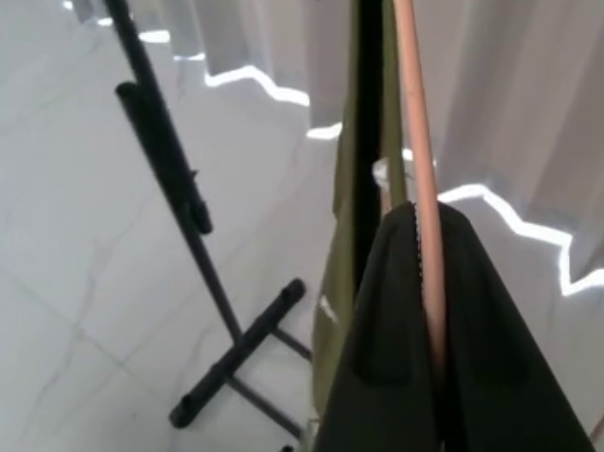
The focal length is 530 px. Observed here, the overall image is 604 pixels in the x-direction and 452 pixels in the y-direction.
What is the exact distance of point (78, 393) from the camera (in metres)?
1.131

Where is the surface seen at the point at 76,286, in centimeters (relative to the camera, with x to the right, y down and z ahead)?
(-50.2, 13.8, 126.6)

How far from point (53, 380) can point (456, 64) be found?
41.84 inches

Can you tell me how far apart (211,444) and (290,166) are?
73.9cm

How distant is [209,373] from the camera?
1.093m

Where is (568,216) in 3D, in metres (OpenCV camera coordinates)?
(0.643, -0.025, 1.207)

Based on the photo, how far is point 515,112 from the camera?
43.63 inches

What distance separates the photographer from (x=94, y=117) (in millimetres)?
1568

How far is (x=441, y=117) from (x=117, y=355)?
890mm

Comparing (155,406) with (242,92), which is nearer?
(155,406)

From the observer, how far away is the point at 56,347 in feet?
3.897

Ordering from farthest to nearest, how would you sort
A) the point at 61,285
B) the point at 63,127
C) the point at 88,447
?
the point at 63,127 > the point at 61,285 > the point at 88,447

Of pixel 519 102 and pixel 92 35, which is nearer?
pixel 519 102

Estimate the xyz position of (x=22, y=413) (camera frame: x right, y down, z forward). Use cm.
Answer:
(-54.8, 37.2, 111.6)

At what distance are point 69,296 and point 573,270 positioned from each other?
117.2 cm

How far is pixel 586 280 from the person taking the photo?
47.33 inches

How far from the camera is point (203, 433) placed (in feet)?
3.502

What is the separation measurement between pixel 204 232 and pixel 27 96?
1077 millimetres

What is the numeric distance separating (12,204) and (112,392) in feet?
1.900

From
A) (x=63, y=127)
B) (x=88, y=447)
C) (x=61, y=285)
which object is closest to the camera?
(x=88, y=447)

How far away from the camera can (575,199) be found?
115.5 cm

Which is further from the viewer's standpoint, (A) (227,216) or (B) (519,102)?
(A) (227,216)

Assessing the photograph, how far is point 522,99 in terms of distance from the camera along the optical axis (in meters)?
1.067
